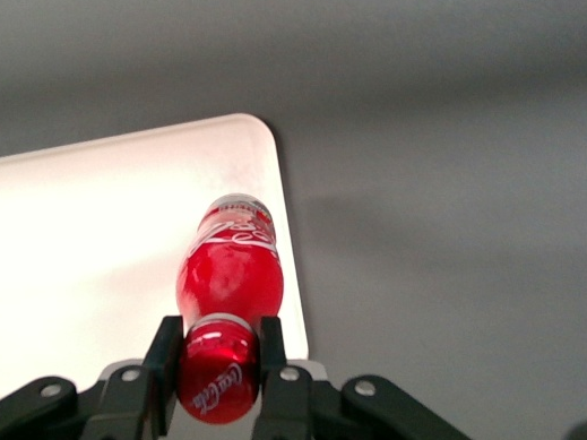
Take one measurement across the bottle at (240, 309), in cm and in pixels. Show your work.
Real size ≈ 4.4 cm
Edges: (179, 309), (278, 309)
Apparent size = 278 − 179 = 99 px
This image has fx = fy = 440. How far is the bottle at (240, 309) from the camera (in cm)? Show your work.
Distance from the camera = focal length × real size / apparent size = 440 × 4.4 / 99 = 19.6 cm
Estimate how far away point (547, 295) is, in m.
0.41
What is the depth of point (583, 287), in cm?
40.5
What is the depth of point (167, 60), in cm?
43.0
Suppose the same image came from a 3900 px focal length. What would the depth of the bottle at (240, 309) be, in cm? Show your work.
Distance from the camera = focal length × real size / apparent size = 3900 × 4.4 / 99 = 173.3 cm
